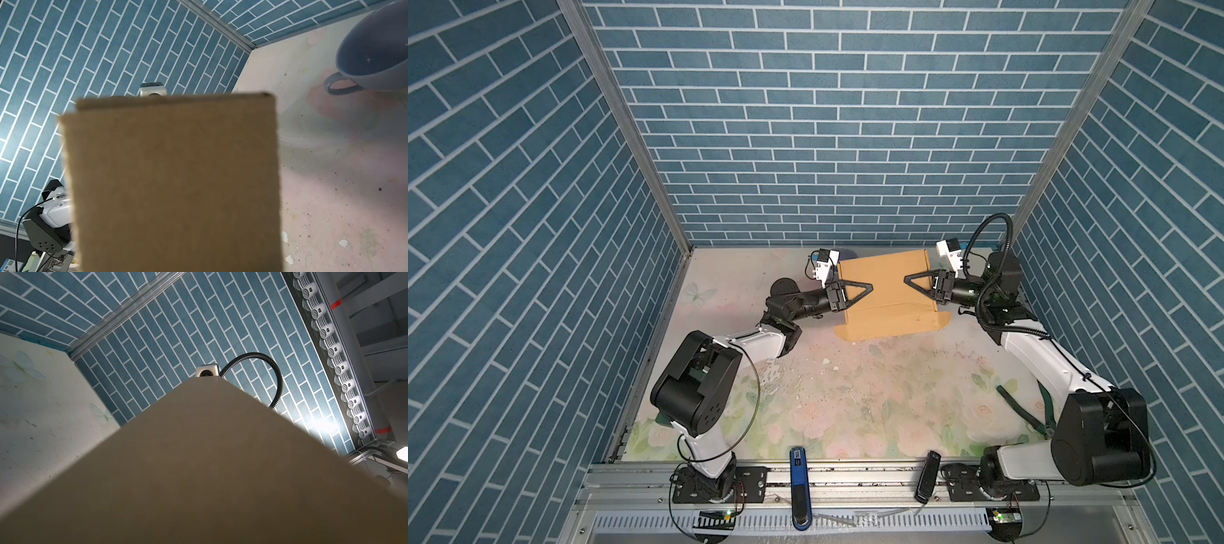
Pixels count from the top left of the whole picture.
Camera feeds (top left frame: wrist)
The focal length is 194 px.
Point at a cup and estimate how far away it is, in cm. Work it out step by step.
Location: (396, 46)
Edges: (370, 14), (405, 87)
Apparent span = √((405 - 370)² + (87 - 14)²) = 81 px
True span ≈ 12.2 cm
Distance from the camera = focal length · true span / apparent span = 194 · 12.2 / 81 = 29.2 cm
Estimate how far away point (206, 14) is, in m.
0.775
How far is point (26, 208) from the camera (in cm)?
73.5
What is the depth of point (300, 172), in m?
0.389
